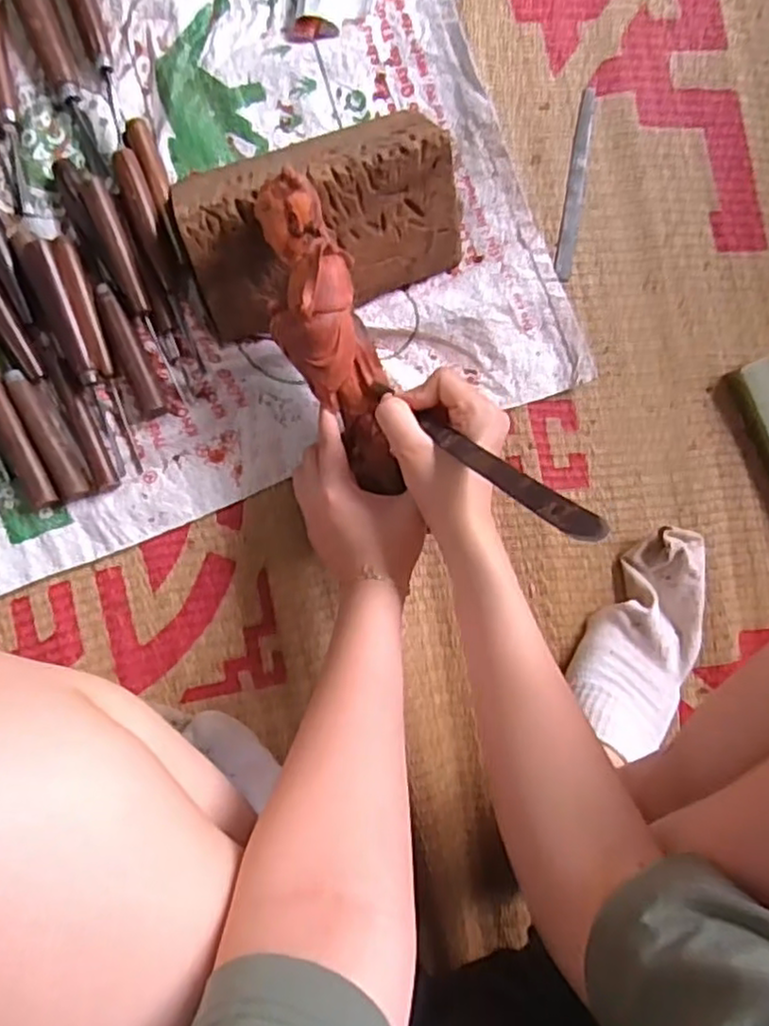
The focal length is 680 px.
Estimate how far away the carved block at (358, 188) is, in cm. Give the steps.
Opposite edges: (190, 264), (455, 184)
True size parallel to the image plane ≈ 21.1 cm
Size in the image = √((455 − 190)² + (264 − 184)²) = 277 px
Distance = focal length × true size ÷ size in the image = 680 × 21.1 ÷ 277 = 51.8 cm
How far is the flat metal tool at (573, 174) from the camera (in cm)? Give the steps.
Opposite edges: (590, 87), (561, 281)
True size parallel to the image plane ≈ 16.8 cm
Size in the image = √((590 − 561)² + (281 − 87)²) = 196 px
Distance = focal length × true size ÷ size in the image = 680 × 16.8 ÷ 196 = 58.3 cm
